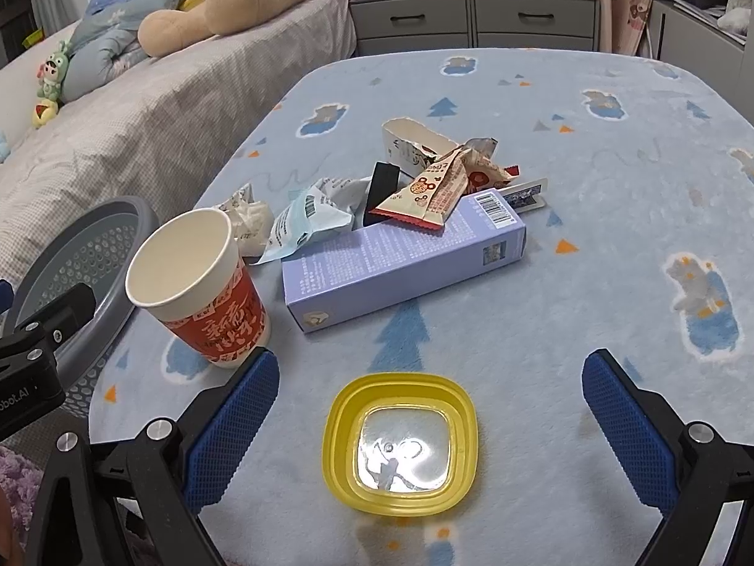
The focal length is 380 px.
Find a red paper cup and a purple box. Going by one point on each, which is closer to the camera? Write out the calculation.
Red paper cup: pixel (197, 283), depth ≈ 15.2 cm
Purple box: pixel (401, 264), depth ≈ 21.3 cm
Depths: 15.2 < 21.3
Answer: red paper cup
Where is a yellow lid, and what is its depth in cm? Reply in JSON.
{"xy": [401, 443], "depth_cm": 16.9}
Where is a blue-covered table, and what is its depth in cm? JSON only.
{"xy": [648, 215], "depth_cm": 26.7}
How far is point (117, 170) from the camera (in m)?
0.453
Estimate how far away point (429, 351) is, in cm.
20.7
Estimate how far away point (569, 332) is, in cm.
20.6
